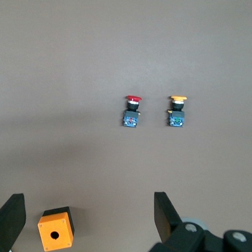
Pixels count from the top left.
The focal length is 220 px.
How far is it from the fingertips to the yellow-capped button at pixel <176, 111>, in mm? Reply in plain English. The yellow-capped button at pixel <176, 111> is located 440 millimeters from the end effector's fingertips.
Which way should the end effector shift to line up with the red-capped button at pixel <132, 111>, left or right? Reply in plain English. To bring the tool in line with the red-capped button at pixel <132, 111>, nudge it right.
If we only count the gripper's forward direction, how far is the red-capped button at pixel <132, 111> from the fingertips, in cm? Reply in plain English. Moving straight along its axis, the tool tip reaches the level of the red-capped button at pixel <132, 111> after 39.5 centimeters.
